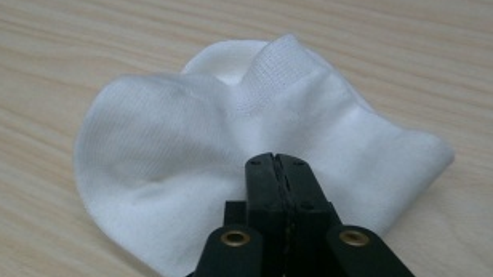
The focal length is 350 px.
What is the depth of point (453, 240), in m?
0.11
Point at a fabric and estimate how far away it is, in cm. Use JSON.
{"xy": [258, 98], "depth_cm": 10.5}
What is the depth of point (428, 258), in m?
0.10
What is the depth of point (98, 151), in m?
0.10
